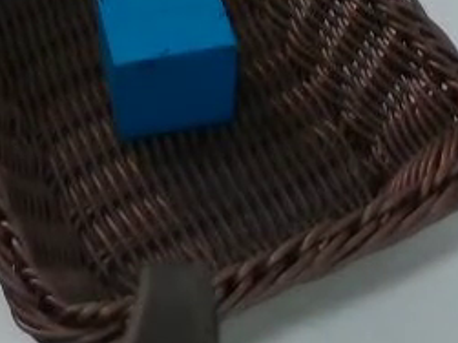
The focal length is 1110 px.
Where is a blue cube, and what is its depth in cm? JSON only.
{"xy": [166, 46], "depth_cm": 44.1}
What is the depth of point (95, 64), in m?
0.503
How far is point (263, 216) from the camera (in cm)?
44.3
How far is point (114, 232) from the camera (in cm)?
44.3
